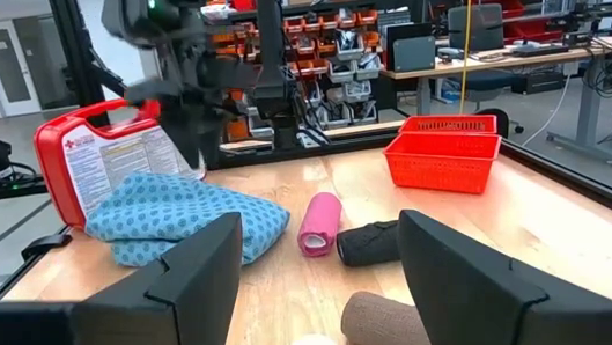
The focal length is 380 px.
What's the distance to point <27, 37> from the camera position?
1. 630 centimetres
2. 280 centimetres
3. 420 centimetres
3

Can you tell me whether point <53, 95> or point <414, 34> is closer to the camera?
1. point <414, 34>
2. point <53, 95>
1

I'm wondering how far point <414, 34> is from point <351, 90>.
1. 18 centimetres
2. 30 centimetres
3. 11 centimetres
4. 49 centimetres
4

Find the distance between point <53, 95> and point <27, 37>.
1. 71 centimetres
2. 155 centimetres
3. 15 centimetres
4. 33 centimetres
1

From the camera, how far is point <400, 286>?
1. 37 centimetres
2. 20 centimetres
1

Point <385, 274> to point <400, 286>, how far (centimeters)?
2 centimetres.

